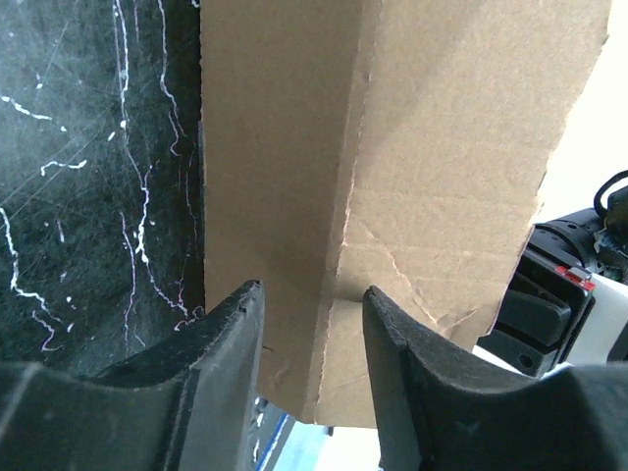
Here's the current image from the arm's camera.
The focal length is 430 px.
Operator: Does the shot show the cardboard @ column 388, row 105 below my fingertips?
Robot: no
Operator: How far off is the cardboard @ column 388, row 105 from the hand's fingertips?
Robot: around 6.8 cm
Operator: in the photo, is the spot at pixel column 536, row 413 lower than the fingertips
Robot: yes
